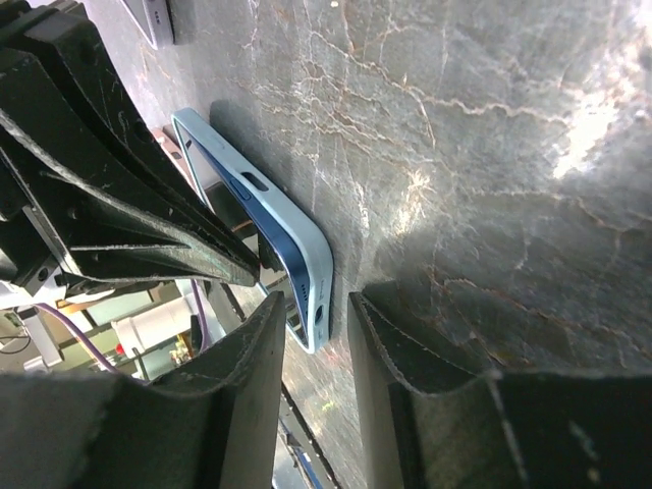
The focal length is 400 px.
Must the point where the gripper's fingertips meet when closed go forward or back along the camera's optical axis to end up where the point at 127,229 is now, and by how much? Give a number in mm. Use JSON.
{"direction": "forward", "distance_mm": 25}

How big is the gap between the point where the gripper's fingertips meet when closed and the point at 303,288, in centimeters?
1.1

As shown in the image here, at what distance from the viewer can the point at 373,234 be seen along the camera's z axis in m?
0.124

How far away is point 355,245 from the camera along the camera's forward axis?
0.136 metres

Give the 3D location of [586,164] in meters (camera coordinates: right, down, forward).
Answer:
(0.041, -0.013, 0.062)

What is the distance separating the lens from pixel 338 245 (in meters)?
0.147

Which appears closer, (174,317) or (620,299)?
(620,299)

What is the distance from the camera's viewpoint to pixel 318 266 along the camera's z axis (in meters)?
0.152

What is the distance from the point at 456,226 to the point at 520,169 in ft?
0.072

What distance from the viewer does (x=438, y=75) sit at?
0.261 feet

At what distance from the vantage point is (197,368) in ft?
0.260

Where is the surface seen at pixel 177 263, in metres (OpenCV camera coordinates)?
(-0.069, 0.008, 0.188)

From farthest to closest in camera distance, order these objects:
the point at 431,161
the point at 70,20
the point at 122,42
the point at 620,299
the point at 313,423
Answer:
the point at 122,42 → the point at 313,423 → the point at 70,20 → the point at 431,161 → the point at 620,299

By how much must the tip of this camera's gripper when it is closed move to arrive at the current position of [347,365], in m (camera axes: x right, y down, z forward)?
(0.013, 0.035, 0.038)

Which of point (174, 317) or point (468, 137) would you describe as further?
point (174, 317)

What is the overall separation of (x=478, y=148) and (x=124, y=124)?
0.133m

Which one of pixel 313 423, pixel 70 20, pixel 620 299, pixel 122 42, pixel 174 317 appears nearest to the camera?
pixel 620 299

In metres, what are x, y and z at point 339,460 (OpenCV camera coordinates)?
(0.011, 0.148, 0.272)

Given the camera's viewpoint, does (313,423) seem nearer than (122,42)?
Yes

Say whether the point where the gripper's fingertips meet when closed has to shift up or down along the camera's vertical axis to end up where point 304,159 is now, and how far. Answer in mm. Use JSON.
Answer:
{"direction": "up", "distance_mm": 52}

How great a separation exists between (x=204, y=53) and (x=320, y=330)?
14.6cm

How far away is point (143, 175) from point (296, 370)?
17.4 cm

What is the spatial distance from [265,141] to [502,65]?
0.387 feet

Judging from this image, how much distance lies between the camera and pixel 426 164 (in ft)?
0.303

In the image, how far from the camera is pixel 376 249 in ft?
0.411

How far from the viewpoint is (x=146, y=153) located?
159mm

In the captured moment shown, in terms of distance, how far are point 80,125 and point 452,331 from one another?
0.452 ft
